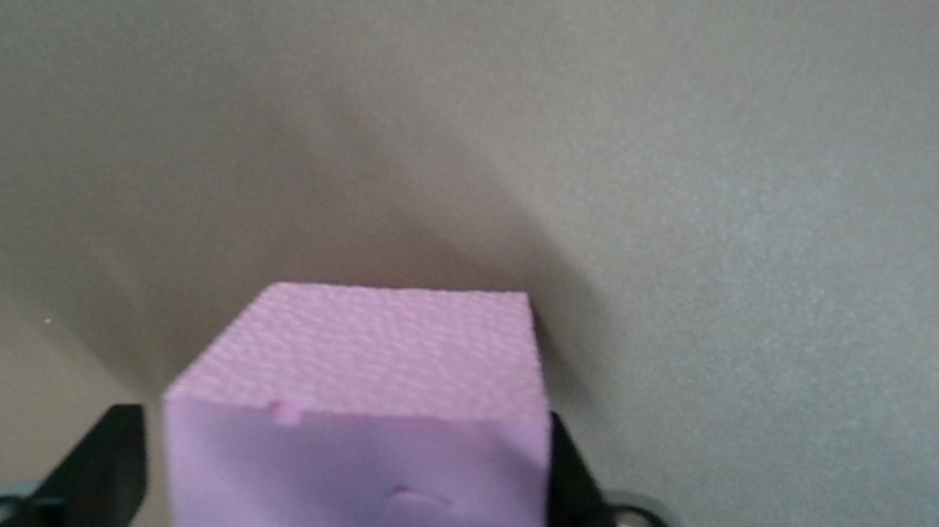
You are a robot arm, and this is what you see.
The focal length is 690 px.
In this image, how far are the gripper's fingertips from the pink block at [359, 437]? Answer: 0.07 m
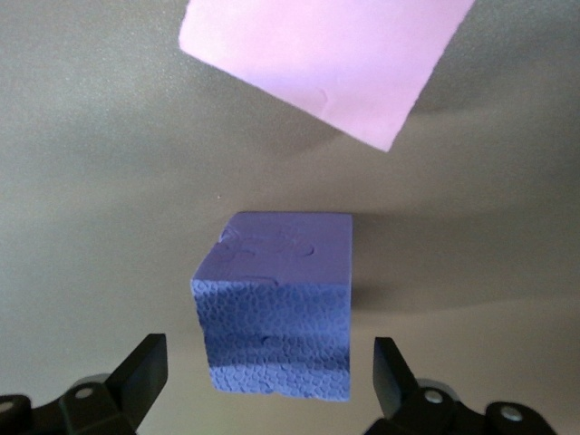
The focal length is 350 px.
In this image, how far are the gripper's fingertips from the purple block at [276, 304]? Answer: 0.05 m
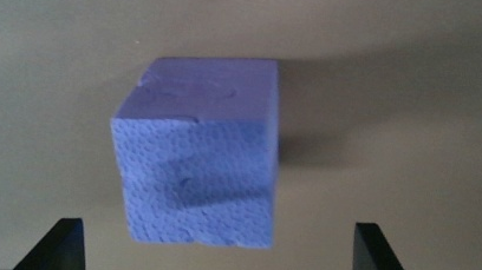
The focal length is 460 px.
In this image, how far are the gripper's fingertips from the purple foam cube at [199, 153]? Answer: 0.03 m
